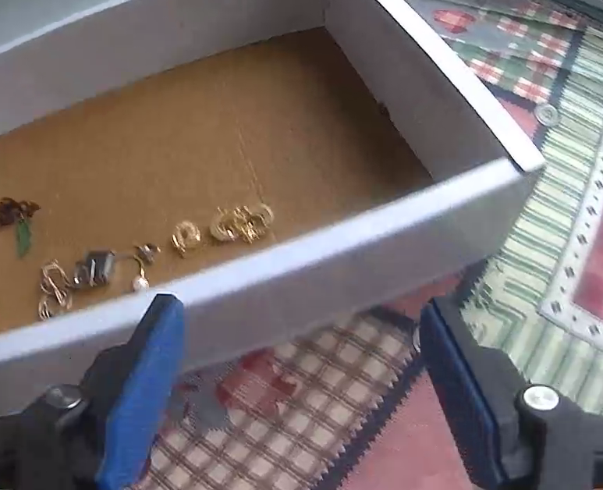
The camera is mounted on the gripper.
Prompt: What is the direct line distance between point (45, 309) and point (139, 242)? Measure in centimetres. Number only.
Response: 9.4

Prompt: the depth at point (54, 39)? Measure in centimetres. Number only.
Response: 37.6

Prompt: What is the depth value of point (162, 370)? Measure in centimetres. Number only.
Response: 9.7

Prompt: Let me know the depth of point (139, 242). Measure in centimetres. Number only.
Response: 36.1

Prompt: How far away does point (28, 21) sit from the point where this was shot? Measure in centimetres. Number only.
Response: 58.3

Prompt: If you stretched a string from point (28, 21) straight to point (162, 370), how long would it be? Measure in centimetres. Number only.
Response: 71.5

